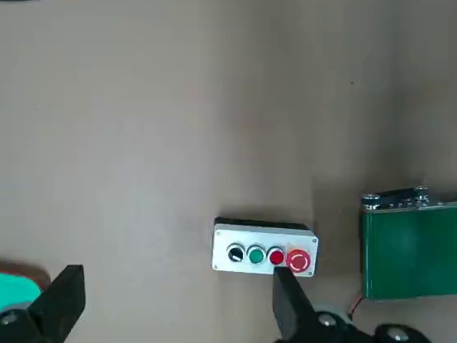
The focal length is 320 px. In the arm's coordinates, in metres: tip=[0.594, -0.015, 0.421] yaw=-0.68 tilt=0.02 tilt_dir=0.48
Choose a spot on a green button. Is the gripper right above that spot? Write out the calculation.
Green button: at (256, 255)
Where the gripper would land: (195, 169)
Offset right in the picture ≈ 0.098 m
Offset up in the picture ≈ -0.133 m
Picture right, in the arm's axes = (cos(yaw), sin(yaw)) = (cos(-0.68), sin(-0.68)) = (0.778, -0.629)
Picture up, in the arm's axes = (-sin(yaw), cos(yaw)) = (0.629, 0.778)
Move = offset right × picture right + offset up × picture up = 0.098 × (0.778, -0.629) + (-0.133) × (0.629, 0.778) = (-0.007, -0.165) m
Goal = tip + move = (0.594, -0.015) + (-0.007, -0.165) = (0.587, -0.180) m
Distance to move = √((-0.007)² + (-0.165)²) = 0.165 m
Lined up (within 0.02 m)? 0.165 ≥ 0.02, so no
